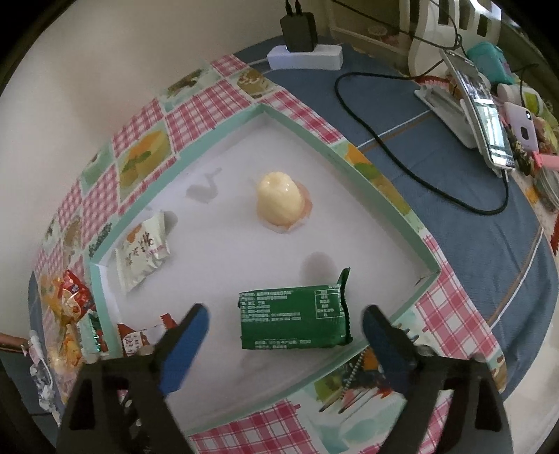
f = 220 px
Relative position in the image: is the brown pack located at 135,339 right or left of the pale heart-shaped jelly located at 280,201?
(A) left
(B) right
A
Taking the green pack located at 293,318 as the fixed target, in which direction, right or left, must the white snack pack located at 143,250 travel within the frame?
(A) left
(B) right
B
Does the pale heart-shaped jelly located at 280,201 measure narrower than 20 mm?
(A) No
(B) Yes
A
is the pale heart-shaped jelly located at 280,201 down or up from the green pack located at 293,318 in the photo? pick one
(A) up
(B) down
A
